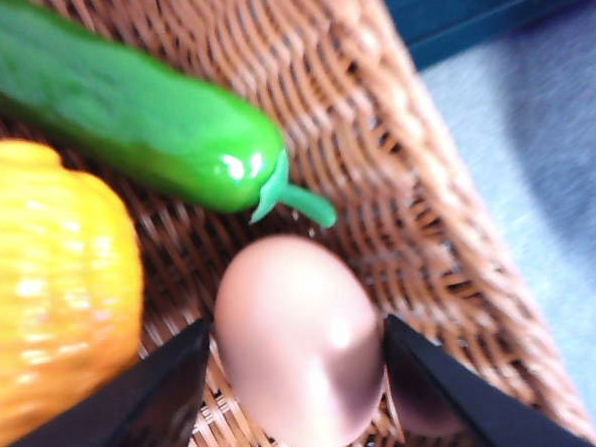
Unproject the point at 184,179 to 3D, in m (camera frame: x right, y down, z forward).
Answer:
(-0.028, -0.011, 0.113)

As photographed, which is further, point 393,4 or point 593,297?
point 593,297

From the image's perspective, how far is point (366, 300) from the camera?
0.12m

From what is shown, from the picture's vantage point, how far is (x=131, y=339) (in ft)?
0.32

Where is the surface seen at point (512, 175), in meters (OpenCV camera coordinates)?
(0.092, -0.021, 0.196)

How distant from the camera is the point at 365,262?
13.6 centimetres

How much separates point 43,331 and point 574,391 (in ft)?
0.42

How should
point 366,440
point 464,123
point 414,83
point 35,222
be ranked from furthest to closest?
point 464,123
point 366,440
point 414,83
point 35,222

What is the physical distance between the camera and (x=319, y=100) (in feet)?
0.40

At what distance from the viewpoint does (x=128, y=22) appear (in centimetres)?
14.4

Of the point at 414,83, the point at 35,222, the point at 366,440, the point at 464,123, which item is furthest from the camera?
the point at 464,123

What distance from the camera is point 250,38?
4.94 inches

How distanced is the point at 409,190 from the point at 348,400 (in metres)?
0.05

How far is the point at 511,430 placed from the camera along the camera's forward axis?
73 mm

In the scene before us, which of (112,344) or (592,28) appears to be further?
(592,28)

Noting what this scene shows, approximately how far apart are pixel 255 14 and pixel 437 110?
96 mm

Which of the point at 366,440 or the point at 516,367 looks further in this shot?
the point at 366,440

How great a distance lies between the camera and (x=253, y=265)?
118mm

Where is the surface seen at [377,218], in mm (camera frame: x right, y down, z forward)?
(22, -1, 126)

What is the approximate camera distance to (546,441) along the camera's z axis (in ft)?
0.23

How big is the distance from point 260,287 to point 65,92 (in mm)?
66

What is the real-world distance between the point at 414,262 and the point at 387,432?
0.07 m
